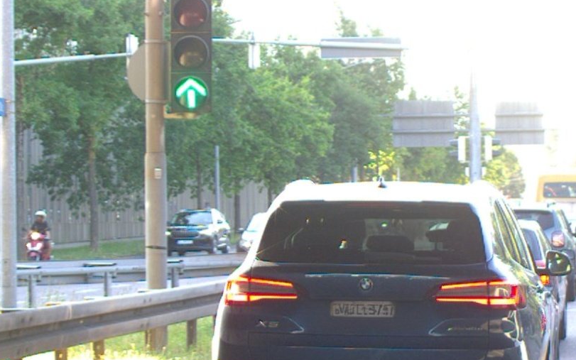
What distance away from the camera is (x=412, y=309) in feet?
43.8

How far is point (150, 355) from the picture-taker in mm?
21987

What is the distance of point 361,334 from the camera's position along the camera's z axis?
13.5 m

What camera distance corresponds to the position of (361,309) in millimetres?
13360

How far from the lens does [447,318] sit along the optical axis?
44.0ft

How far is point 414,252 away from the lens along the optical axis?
13478mm

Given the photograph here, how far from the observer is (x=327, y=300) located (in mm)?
13531
